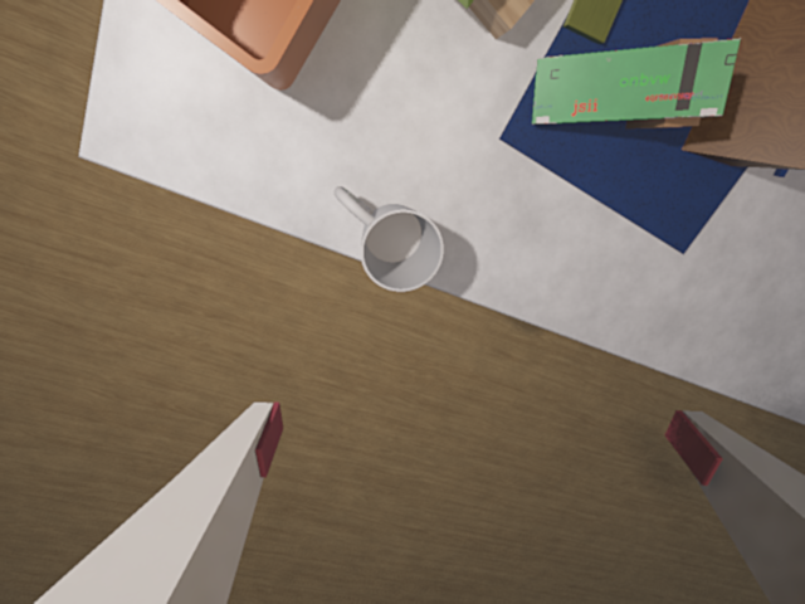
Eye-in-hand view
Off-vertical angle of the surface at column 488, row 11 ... 1°
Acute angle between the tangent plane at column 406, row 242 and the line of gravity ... 90°
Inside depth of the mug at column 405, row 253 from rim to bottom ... 7.1 centimeters
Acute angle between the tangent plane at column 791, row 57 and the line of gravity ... 38°
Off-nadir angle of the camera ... 22°
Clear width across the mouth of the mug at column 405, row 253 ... 6.6 centimeters
